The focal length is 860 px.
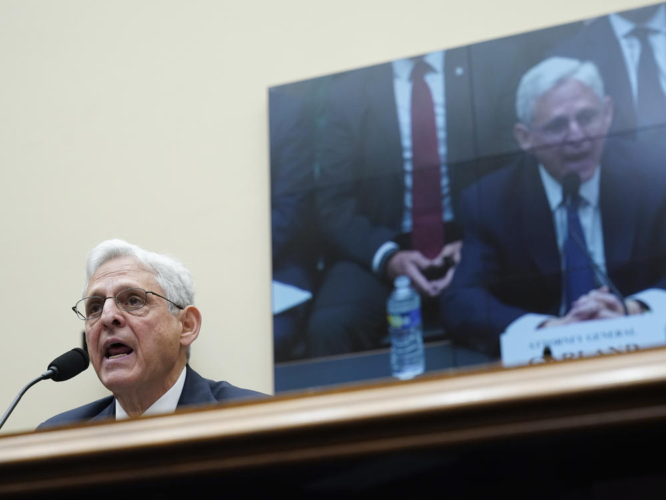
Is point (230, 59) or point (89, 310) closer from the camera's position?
point (89, 310)

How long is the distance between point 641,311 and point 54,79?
2.88m

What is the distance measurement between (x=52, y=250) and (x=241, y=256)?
923mm

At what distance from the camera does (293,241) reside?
339cm

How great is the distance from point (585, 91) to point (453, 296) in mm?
873

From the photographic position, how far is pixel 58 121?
4.03m

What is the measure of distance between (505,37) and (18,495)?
295 centimetres

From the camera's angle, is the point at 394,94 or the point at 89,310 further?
the point at 394,94

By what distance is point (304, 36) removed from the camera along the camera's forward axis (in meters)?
3.69

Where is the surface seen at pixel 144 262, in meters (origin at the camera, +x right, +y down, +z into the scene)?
(-0.59, 0.04, 2.67)

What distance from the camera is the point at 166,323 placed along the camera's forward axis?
2.57 meters

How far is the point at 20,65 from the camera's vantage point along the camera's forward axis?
423 centimetres

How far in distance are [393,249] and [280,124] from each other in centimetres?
76

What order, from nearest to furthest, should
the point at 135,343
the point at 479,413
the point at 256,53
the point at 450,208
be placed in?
the point at 479,413, the point at 135,343, the point at 450,208, the point at 256,53

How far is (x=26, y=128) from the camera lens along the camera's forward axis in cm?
409

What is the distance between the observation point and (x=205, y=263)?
356 centimetres

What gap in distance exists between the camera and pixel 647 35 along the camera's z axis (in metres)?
3.02

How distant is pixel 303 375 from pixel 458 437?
2.69 m

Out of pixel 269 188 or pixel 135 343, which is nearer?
pixel 135 343

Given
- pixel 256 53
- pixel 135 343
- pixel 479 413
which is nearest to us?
pixel 479 413

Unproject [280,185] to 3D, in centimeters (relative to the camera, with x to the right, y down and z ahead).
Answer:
(-21, -26, 348)

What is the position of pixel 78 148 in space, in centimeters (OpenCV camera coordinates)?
(-117, -46, 394)

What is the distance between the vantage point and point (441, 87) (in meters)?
3.31
